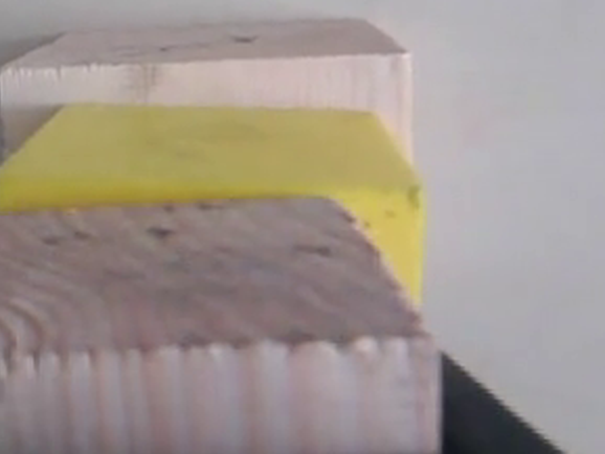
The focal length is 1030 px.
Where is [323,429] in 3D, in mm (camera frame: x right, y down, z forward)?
(2, 17, 90)

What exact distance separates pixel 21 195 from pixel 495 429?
79mm

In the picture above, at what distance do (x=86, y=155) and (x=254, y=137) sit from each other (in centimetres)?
3.0

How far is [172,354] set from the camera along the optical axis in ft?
0.285

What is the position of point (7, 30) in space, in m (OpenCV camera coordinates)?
(-0.080, -0.053, 0.271)

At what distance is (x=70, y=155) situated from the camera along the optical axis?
6.22 inches

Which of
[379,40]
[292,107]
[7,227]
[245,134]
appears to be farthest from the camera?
[379,40]

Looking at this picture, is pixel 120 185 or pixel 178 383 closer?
pixel 178 383

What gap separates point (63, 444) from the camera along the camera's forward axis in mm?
90

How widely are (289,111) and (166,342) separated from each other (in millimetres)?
112

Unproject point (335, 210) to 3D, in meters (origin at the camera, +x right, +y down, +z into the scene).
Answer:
(0.004, -0.002, 0.129)

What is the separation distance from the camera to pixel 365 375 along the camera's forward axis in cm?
9.0

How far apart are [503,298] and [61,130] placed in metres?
0.159

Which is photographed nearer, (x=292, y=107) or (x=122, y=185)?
(x=122, y=185)

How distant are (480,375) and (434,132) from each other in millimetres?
70

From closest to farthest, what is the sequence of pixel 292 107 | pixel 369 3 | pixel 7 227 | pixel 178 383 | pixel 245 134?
pixel 178 383, pixel 7 227, pixel 245 134, pixel 292 107, pixel 369 3

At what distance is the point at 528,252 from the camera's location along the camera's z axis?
0.294 m

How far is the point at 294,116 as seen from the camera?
191 millimetres

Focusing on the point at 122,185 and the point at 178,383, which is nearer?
the point at 178,383

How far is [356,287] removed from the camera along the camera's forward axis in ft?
0.336

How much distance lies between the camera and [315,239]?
0.117 metres

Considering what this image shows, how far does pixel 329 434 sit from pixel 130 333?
0.062ft

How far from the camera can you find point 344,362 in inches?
3.51
